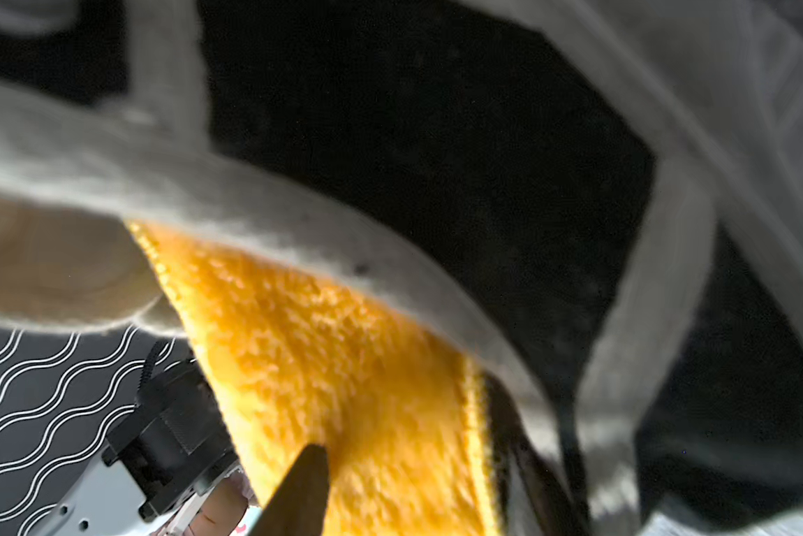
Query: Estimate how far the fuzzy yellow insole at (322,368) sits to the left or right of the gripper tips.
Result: Left by 0.019 m
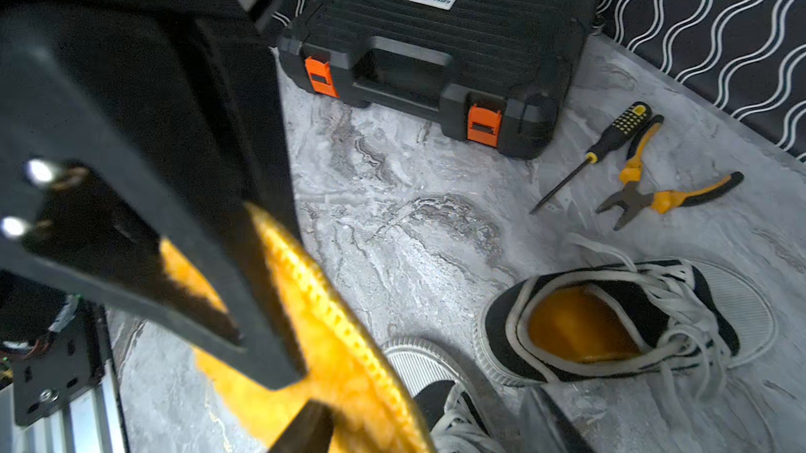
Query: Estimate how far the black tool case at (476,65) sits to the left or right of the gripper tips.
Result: Right by 0.050 m
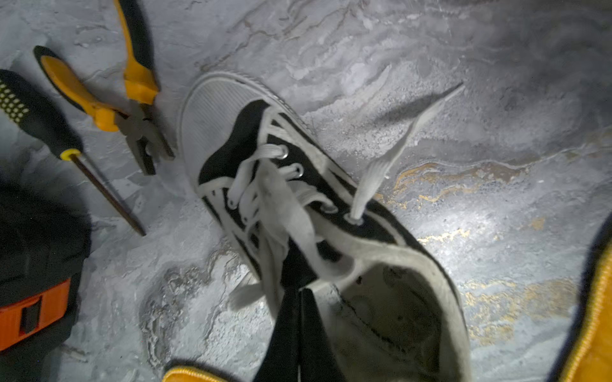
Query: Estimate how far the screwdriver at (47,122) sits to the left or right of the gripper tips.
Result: Left by 0.226 m
